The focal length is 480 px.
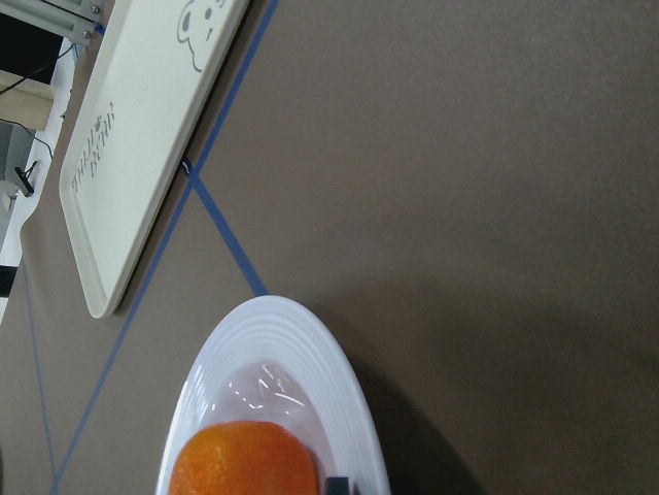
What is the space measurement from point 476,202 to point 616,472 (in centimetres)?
10.2

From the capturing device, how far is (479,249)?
18.7 centimetres

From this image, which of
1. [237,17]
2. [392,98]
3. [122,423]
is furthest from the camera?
[122,423]

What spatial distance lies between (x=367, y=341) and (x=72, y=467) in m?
0.424

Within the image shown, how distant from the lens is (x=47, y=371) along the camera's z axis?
1.908 ft

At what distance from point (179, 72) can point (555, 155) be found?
0.331 meters

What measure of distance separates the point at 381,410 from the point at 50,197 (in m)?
0.634

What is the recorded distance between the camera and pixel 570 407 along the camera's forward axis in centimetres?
15.6

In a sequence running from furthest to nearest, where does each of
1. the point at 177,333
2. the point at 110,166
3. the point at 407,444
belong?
1. the point at 110,166
2. the point at 177,333
3. the point at 407,444

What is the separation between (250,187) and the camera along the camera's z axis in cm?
30.8

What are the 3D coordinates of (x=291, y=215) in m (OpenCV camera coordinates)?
(-0.022, -0.018, 0.274)

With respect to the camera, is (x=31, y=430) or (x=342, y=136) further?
(x=31, y=430)

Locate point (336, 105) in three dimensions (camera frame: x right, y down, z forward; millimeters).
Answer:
(3, -76, 258)

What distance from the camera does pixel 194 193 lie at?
363 mm

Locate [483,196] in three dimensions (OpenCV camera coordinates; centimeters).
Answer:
(6.0, -2.0, 18.9)

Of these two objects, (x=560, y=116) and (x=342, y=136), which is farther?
(x=342, y=136)

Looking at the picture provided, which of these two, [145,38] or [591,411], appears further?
[145,38]

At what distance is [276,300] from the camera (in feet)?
0.705

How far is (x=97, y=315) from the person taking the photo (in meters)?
0.443

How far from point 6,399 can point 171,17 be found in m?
0.634

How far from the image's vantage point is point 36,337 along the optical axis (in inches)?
25.16

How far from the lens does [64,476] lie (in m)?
0.498

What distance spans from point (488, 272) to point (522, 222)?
0.075 ft
